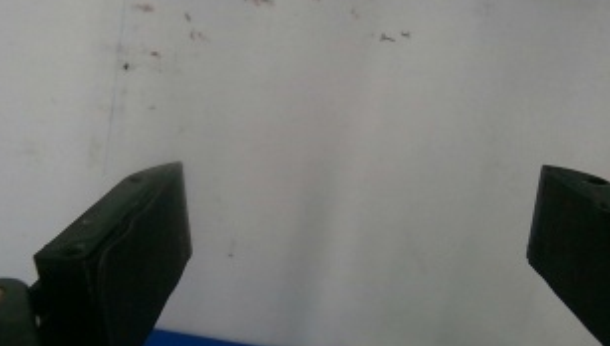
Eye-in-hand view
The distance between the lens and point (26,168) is 23.8 centimetres.
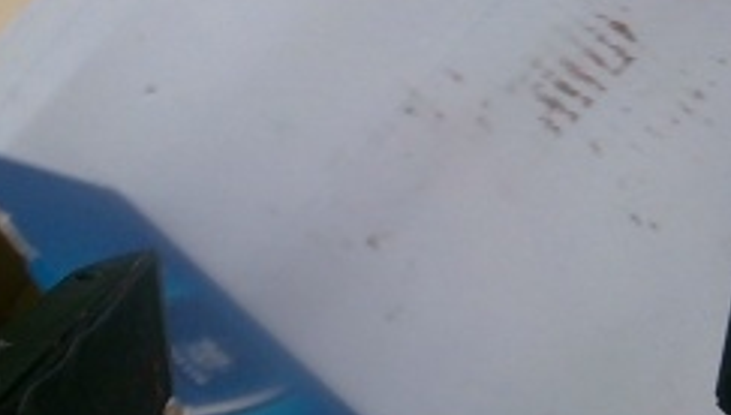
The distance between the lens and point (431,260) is 35.8 centimetres.
